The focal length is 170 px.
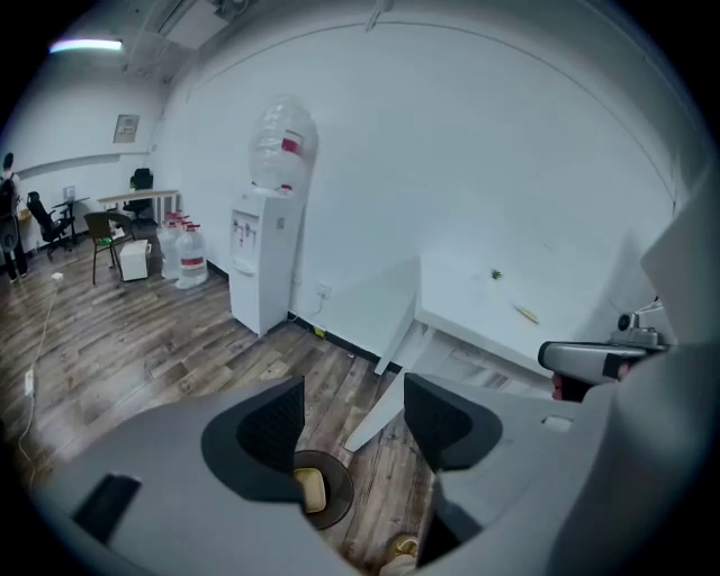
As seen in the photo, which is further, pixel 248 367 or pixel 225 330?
pixel 225 330

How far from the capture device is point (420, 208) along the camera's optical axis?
74.3 cm

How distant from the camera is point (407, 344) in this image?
0.990m

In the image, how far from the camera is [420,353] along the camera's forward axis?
1.052 feet

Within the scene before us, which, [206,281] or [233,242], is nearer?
[233,242]

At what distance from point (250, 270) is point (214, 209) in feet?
3.609

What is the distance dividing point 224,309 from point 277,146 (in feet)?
3.890

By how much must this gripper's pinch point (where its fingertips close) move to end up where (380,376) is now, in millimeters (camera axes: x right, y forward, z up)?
(134, 927, -523)

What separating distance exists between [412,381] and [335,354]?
1.115 m

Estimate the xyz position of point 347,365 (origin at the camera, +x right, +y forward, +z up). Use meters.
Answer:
(-0.079, 1.053, -0.500)

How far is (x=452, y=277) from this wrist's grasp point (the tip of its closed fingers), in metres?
0.612

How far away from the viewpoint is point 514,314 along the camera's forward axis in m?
0.440

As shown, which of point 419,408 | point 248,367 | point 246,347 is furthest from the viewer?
point 246,347

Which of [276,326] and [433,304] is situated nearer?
[433,304]

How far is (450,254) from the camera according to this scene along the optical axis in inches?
30.09

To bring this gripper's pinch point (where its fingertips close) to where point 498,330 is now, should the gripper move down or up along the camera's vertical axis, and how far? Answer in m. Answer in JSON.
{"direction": "down", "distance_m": 0.032}

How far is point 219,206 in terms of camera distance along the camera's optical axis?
119.8 cm

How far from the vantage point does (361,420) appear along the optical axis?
0.745m

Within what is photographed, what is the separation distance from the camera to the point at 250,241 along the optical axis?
0.786 m

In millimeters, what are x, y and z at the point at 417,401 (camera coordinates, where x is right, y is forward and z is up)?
(30, 76, -58)

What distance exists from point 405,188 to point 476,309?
2.166 feet

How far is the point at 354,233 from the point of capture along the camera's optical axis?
89.2 cm

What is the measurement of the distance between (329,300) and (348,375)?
19.15 inches

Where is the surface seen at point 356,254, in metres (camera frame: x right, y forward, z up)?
(-0.018, 0.929, 0.190)

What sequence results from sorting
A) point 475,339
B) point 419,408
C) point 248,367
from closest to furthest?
point 419,408 < point 475,339 < point 248,367

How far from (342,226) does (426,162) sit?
0.538 metres

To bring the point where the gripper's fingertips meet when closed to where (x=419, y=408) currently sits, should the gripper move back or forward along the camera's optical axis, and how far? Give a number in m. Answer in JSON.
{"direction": "back", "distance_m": 0.036}
